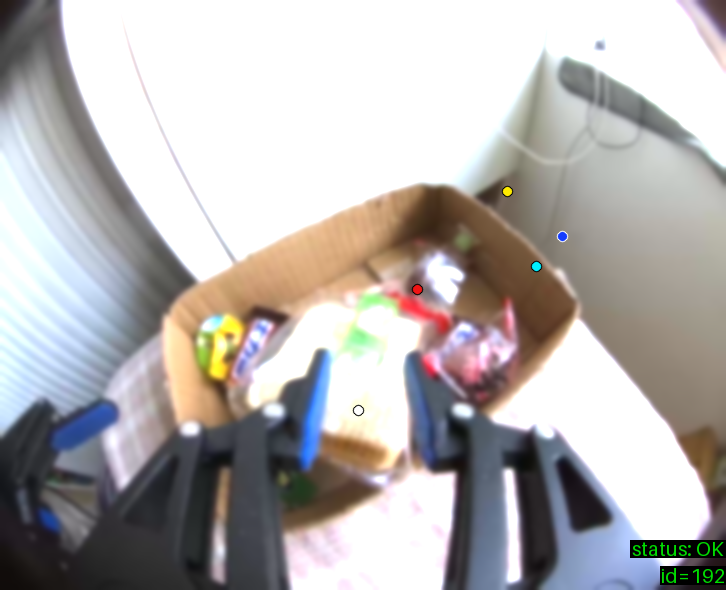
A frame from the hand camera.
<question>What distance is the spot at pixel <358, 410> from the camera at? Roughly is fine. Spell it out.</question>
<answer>One hundred fifteen millimetres.</answer>
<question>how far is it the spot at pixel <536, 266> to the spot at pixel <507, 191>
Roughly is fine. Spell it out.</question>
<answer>Five hundred forty millimetres.</answer>
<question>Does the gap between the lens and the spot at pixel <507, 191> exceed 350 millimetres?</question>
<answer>Yes.</answer>
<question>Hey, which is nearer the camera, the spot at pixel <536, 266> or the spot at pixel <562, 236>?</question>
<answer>The spot at pixel <536, 266>.</answer>
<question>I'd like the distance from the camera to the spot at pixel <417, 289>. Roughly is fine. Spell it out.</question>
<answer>Two hundred three millimetres.</answer>
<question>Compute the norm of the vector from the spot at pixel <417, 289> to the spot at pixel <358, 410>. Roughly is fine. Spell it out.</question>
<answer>One hundred eleven millimetres.</answer>
